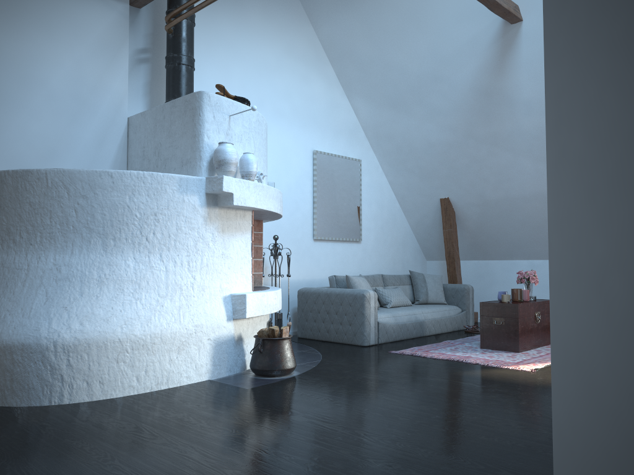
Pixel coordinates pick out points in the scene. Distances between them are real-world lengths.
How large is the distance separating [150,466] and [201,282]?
1.99 metres

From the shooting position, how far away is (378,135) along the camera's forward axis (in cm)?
798

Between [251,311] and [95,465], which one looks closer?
[95,465]

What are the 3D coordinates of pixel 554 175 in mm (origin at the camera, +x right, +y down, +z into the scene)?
(385, -100, 889)

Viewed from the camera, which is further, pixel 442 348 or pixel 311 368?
pixel 442 348

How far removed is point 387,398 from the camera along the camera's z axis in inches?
144

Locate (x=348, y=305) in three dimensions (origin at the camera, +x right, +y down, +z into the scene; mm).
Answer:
(347, 760, 6099)

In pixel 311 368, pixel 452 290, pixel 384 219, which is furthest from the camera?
pixel 384 219

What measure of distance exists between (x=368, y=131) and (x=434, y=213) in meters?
1.60

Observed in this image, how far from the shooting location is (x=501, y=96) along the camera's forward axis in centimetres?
655

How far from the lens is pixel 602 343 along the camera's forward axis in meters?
0.74

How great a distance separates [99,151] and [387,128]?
13.6 feet

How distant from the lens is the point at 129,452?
261 cm

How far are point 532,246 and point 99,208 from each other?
5.97 metres

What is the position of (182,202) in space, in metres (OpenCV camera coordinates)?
(-1.04, -0.27, 4.26)

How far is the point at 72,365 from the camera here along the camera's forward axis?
140 inches

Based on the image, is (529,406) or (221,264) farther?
(221,264)

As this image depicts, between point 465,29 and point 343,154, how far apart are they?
232 centimetres

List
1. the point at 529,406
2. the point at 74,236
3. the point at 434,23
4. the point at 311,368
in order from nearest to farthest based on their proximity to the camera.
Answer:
the point at 529,406 → the point at 74,236 → the point at 311,368 → the point at 434,23

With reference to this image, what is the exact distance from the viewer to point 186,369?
161 inches

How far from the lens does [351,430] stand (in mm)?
2946

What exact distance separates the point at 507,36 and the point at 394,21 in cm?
138

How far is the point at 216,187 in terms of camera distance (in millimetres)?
4332
